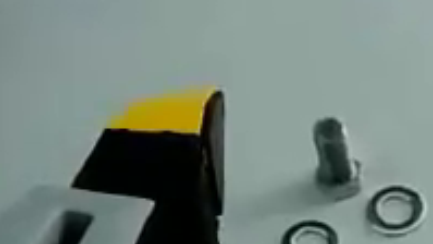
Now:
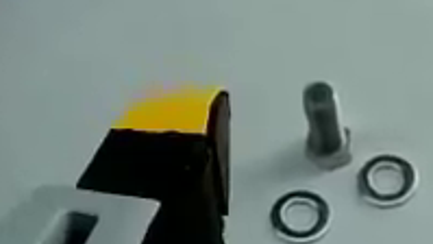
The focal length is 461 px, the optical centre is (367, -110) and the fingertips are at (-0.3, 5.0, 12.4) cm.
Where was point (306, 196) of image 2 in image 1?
[316, 226]
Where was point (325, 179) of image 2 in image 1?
[334, 209]
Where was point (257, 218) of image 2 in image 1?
out of view
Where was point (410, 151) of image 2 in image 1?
[418, 182]
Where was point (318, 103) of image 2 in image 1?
[328, 137]
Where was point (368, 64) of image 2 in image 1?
[376, 97]
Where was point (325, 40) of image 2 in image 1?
[333, 73]
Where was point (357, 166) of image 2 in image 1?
[366, 197]
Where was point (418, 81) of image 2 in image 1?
[425, 114]
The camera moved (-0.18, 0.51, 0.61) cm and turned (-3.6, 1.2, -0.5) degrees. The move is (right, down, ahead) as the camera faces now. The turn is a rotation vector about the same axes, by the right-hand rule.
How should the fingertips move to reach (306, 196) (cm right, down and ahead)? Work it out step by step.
In image 1: (316, 226)
Lens distortion: too large to triangulate
Depth ≈ 23.6 cm
Right of the camera ≈ -3.8 cm
Down from the camera ≈ 18.8 cm
From the fingertips = (right, down, depth) - fingertips = (-3.8, 18.8, 23.6) - (-0.3, 5.0, 12.4) = (-3.5, 13.8, 11.2) cm
Is that point where the fingertips would close? no
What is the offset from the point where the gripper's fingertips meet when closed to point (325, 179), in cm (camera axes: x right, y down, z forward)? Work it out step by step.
In image 1: (334, 209)
Lens distortion: too large to triangulate
Depth ≈ 24.7 cm
Right of the camera ≈ -2.7 cm
Down from the camera ≈ 18.1 cm
From the fingertips = (right, down, depth) - fingertips = (-2.7, 18.1, 24.7) - (-0.3, 5.0, 12.4) = (-2.4, 13.1, 12.3) cm
Is that point where the fingertips would close? no
